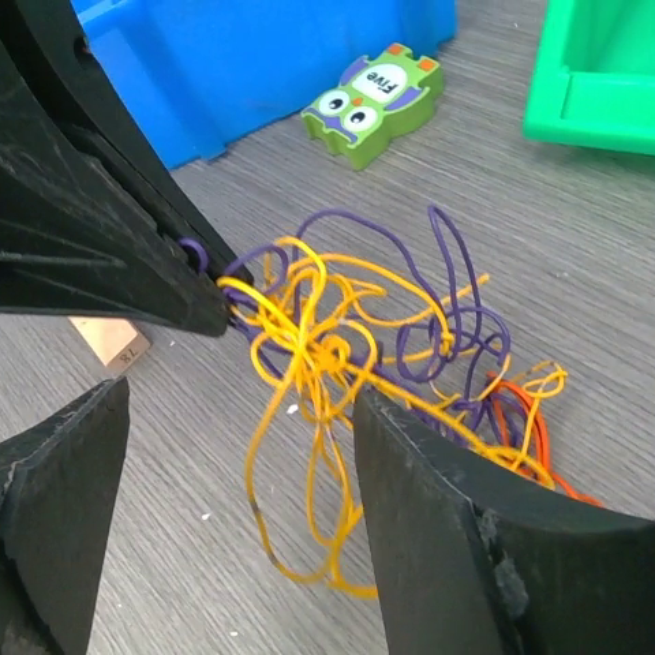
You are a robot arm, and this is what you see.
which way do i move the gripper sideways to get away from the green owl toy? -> left
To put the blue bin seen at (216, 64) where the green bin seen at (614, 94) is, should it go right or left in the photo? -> right
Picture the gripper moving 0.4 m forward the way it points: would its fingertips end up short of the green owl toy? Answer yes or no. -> no
